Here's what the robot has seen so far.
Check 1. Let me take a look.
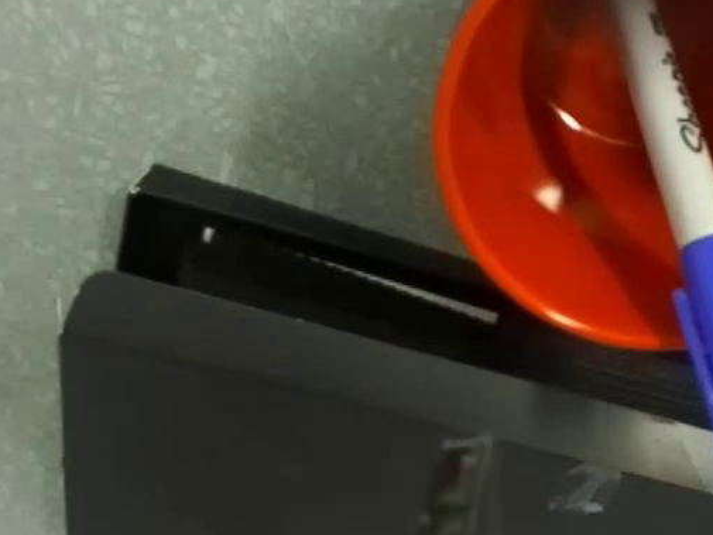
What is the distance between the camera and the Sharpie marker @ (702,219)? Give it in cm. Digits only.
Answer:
19.5
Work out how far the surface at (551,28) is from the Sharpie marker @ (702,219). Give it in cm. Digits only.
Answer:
7.1
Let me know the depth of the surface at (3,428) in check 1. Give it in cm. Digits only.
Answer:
35.5
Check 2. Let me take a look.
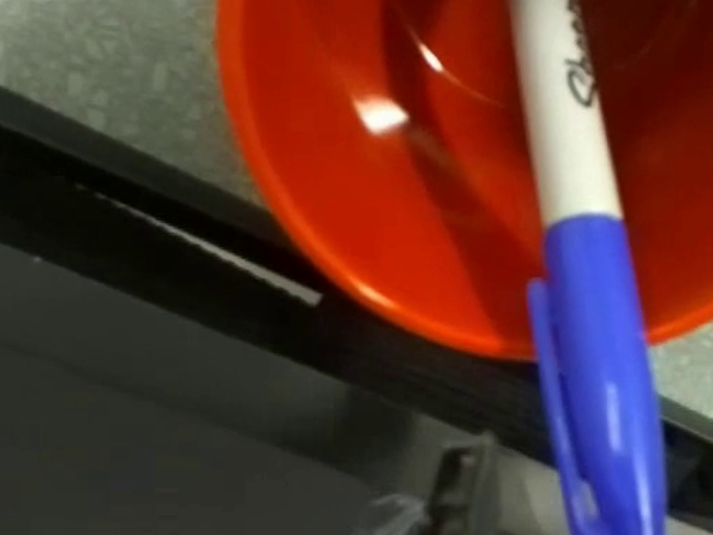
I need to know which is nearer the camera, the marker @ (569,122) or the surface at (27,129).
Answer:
marker @ (569,122)
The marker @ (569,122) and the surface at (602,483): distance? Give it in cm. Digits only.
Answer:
5.6
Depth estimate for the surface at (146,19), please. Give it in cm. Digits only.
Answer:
23.2
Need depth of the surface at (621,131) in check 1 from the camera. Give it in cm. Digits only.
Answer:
25.7
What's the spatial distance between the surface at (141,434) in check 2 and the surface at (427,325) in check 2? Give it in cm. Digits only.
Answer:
7.2
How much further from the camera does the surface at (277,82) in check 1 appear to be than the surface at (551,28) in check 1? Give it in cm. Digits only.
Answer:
3.8
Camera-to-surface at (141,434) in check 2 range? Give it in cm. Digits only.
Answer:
20.3
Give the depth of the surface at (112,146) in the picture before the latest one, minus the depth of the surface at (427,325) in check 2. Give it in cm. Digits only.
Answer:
14.2
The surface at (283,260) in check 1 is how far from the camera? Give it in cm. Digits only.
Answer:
28.7
